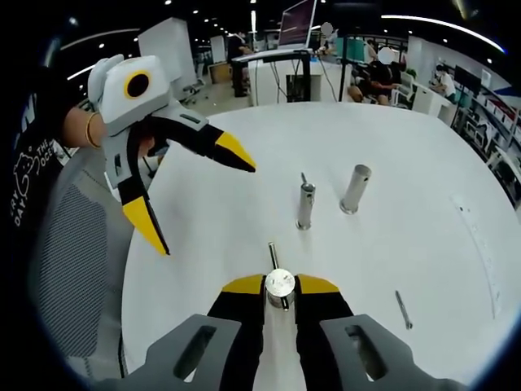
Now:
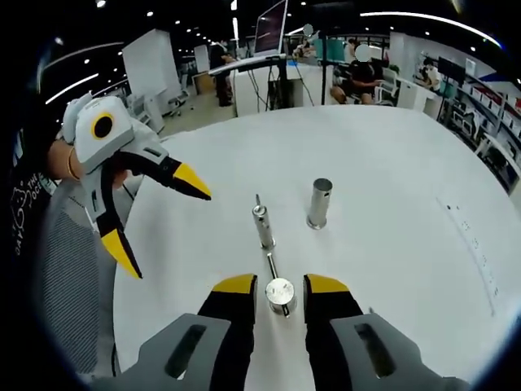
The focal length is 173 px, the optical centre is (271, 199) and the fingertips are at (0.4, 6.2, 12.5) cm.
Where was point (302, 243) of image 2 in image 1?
[336, 226]
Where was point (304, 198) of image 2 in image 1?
[336, 184]
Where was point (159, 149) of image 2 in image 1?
[198, 116]
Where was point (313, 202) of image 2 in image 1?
[350, 186]
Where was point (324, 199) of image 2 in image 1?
[363, 184]
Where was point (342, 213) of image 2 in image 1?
[370, 203]
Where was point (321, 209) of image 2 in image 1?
[357, 194]
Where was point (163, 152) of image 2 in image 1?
[202, 120]
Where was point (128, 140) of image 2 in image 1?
[161, 105]
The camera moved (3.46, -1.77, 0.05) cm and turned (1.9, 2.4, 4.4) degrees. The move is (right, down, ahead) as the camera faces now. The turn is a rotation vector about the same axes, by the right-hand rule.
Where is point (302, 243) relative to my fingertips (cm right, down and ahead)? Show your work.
Match in image 1: (336, 226)
Lens distortion: too large to triangulate
Depth by eye ≈ 19.6 cm
Right of the camera ≈ 3.7 cm
Down from the camera ≈ 5.3 cm
Offset = (right, down, depth) - fingertips = (3.7, 5.3, 19.6) - (0.4, 6.2, 12.5) = (3.3, -0.9, 7.1) cm
If I closed now, would that point be between the fingertips? no
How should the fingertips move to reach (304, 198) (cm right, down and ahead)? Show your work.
Match in image 1: (336, 184)
Lens distortion: too large to triangulate
Depth by eye ≈ 24.2 cm
Right of the camera ≈ 4.8 cm
Down from the camera ≈ -0.1 cm
Offset = (right, down, depth) - fingertips = (4.8, -0.1, 24.2) - (0.4, 6.2, 12.5) = (4.4, -6.3, 11.7) cm
If I closed now, would that point be between the fingertips? no
